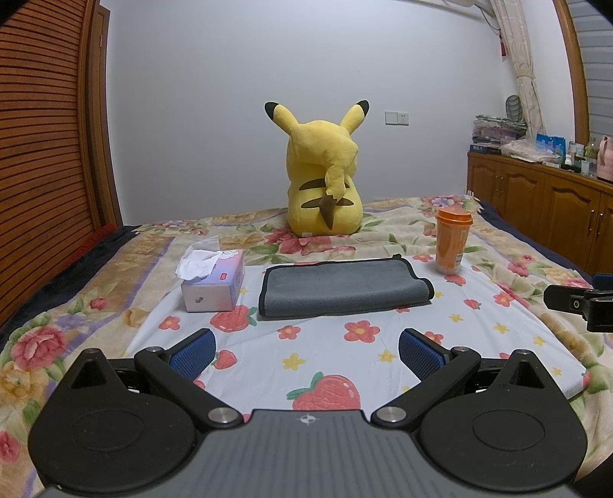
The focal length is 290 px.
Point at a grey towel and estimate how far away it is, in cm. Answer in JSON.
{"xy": [328, 287], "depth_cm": 51.8}
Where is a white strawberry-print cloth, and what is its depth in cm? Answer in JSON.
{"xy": [322, 362], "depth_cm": 36.2}
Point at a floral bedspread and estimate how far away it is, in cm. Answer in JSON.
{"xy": [105, 315], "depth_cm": 46.4}
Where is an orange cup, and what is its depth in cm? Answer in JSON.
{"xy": [454, 222], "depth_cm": 51.6}
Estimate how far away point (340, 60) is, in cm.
147.6
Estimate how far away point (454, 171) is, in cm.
184.9
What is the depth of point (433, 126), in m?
1.698
